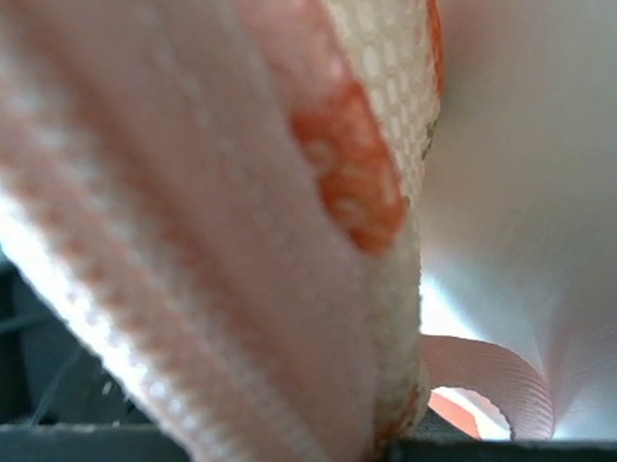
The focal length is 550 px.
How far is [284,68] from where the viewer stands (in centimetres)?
4.9

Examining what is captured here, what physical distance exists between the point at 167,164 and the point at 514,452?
3.3 centimetres

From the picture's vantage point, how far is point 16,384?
0.211m

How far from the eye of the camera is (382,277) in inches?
2.31

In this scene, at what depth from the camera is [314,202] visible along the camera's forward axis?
53 mm

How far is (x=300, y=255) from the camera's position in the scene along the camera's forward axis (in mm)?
53

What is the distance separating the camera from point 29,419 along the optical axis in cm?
20.5

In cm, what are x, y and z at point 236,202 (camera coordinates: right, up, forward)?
(-0.6, 0.2, 4.8)

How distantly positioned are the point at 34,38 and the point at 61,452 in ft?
0.093

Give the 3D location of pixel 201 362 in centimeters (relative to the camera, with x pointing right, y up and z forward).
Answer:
(-0.9, -1.1, 4.8)

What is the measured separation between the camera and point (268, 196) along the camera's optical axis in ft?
0.164

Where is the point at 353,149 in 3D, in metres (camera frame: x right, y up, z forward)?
(0.004, 0.008, 0.052)

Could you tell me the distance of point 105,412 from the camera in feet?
0.757

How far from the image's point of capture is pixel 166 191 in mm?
44
